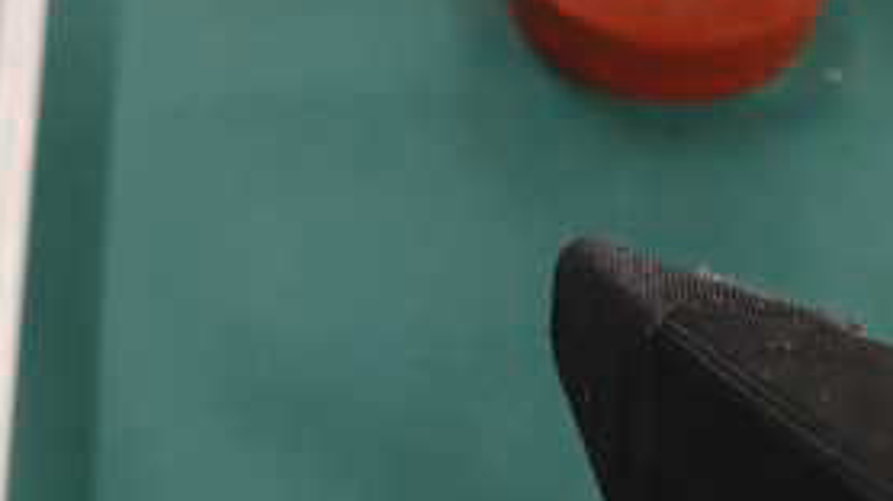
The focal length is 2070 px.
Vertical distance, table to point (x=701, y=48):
2 centimeters.
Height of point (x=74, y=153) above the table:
0 centimeters.
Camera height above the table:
36 centimeters.
